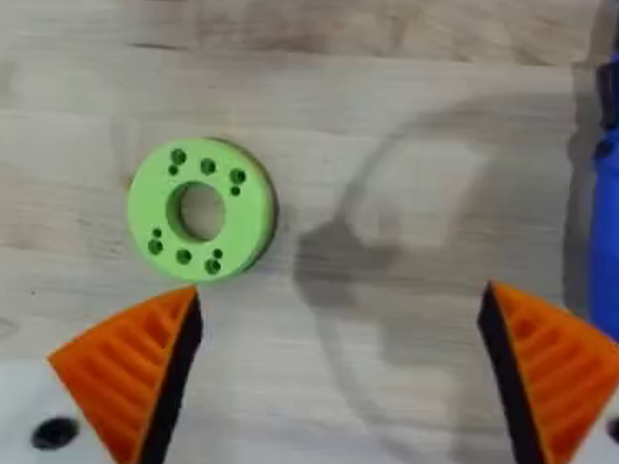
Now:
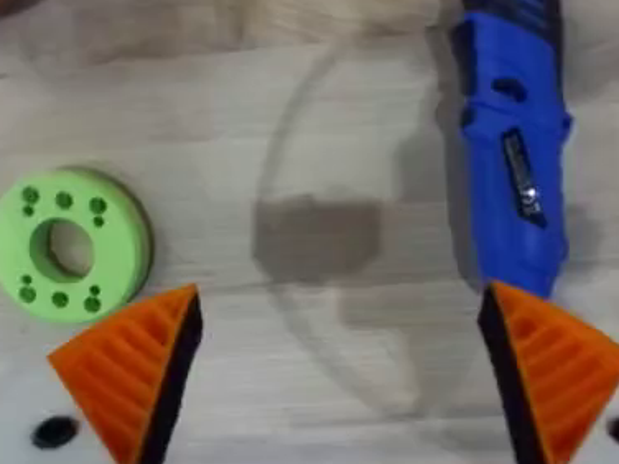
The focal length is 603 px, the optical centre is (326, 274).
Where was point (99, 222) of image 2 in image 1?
[235, 192]
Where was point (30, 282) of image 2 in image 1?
[159, 236]
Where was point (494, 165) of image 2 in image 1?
out of view
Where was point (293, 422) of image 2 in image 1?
[373, 416]
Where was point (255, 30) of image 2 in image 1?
[411, 41]
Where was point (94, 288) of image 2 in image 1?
[217, 252]
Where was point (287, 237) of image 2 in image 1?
[402, 237]
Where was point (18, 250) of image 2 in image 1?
[156, 205]
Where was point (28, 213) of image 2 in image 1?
[173, 172]
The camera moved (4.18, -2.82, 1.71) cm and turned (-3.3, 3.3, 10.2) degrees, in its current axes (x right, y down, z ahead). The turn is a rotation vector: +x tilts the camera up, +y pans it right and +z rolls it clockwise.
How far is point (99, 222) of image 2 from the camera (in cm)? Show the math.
Match in image 1: (235, 192)
Lens distortion: small
Without the rotation = (235, 192) rotated by (3.3, -3.3, -10.2) degrees = (182, 176)
Shift in x = 182 − 99 = 83 px
Pixels from centre = 182 − 326 = -144 px
Depth = (focal length × move right − pixels from centre × move ahead) / shift = (603 × 4.18 − (-144) × 1.71) / 83 = (2520.54 − (-246.24)) / 83 = 2766.78 / 83 = 33.3 cm
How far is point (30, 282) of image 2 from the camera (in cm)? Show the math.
Match in image 1: (159, 236)
Lens distortion: small
Without the rotation = (159, 236) rotated by (3.3, -3.3, -10.2) degrees = (113, 234)
Shift in x = 113 − 30 = 83 px
Pixels from centre = 113 − 326 = -213 px
Depth = (focal length × move right − pixels from centre × move ahead) / shift = (603 × 4.18 − (-213) × 1.71) / 83 = (2520.54 − (-364.23)) / 83 = 2884.77 / 83 = 34.8 cm
